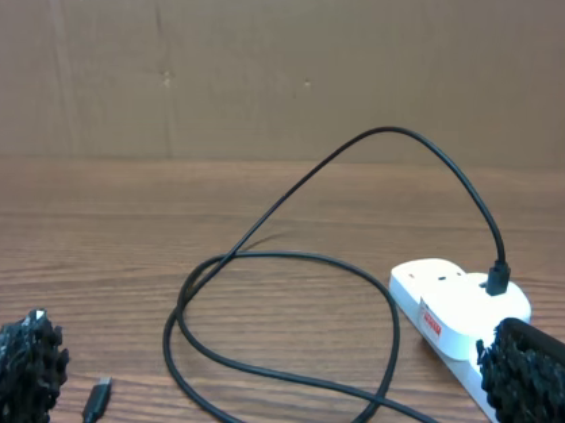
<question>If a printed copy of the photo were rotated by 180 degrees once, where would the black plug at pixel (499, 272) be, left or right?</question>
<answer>left</answer>
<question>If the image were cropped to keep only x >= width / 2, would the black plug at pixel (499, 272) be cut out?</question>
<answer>no</answer>
